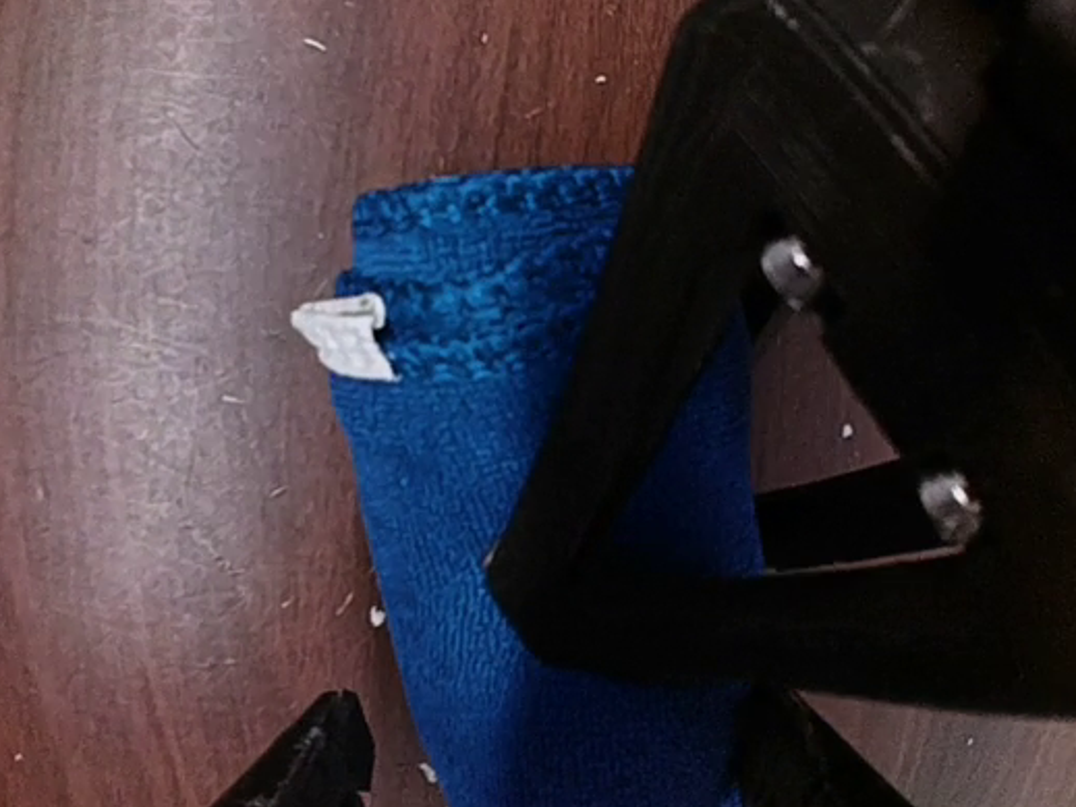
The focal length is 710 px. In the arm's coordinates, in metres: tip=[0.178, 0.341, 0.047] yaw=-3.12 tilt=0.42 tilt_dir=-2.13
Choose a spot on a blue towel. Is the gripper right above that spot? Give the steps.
Blue towel: pixel (560, 762)
Where the gripper would land: (556, 729)
Gap right in the image ≈ -0.001 m
Gap up in the image ≈ 0.000 m
Image right, in the arm's axes = (cos(yaw), sin(yaw)) = (cos(-3.12), sin(-3.12)) = (-1.000, -0.022)
Image up, in the arm's axes = (-sin(yaw), cos(yaw)) = (0.022, -1.000)
Move = gap right * image right + gap up * image up = -0.001 * (-1.000, -0.022) + 0.000 * (0.022, -1.000) = (0.001, 0.000) m
Target = tip + move = (0.178, 0.341) + (0.001, 0.000) = (0.179, 0.341) m
Length of the move = sqrt(0.001^2 + 0.000^2) = 0.001 m
Lined up (within 0.02 m)? 0.001 < 0.02, so yes
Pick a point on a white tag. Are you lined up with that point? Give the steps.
White tag: pixel (338, 326)
Where the gripper would land: (556, 729)
Gap right in the image ≈ -0.026 m
Gap up in the image ≈ 0.059 m
Image right, in the arm's axes = (cos(yaw), sin(yaw)) = (cos(-3.12), sin(-3.12)) = (-1.000, -0.022)
Image up, in the arm's axes = (-sin(yaw), cos(yaw)) = (0.022, -1.000)
Move = gap right * image right + gap up * image up = -0.026 * (-1.000, -0.022) + 0.059 * (0.022, -1.000) = (0.027, -0.058) m
Target = tip + move = (0.178, 0.341) + (0.027, -0.058) = (0.205, 0.283) m
Length of the move = sqrt(0.027^2 + (-0.058)^2) = 0.064 m
Lined up (within 0.02 m)? 0.064 >= 0.02, so no
